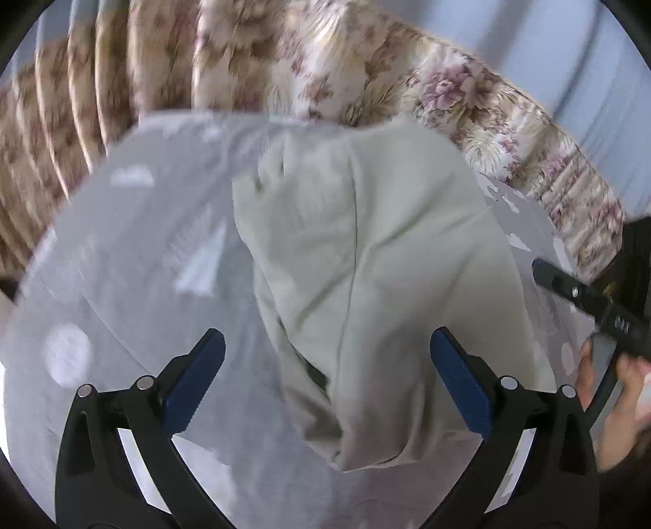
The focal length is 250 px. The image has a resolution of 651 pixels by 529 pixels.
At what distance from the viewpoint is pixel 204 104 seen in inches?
14.38

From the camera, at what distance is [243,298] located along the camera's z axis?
0.19 metres

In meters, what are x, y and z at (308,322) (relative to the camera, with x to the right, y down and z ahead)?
(-0.009, 0.034, 0.137)

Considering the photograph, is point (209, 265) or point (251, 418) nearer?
point (251, 418)

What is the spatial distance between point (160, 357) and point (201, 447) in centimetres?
7.0

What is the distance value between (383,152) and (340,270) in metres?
0.08

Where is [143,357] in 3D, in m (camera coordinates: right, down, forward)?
(-0.133, 0.070, 0.138)

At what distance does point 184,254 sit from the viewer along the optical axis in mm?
197

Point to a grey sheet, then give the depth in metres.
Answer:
(134, 261), 0.179 metres

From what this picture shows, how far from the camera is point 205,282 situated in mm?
188

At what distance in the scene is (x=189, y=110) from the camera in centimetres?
36.2

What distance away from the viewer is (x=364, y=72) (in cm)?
36.6

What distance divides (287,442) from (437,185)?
0.19m

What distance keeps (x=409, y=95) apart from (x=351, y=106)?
0.15 meters

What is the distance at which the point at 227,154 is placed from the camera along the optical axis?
0.969 ft

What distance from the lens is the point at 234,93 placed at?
1.299ft

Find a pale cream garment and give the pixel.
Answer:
(366, 261)

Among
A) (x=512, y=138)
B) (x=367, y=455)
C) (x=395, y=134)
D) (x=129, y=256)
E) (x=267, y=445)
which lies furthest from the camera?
(x=512, y=138)

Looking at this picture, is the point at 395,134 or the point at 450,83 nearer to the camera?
the point at 395,134
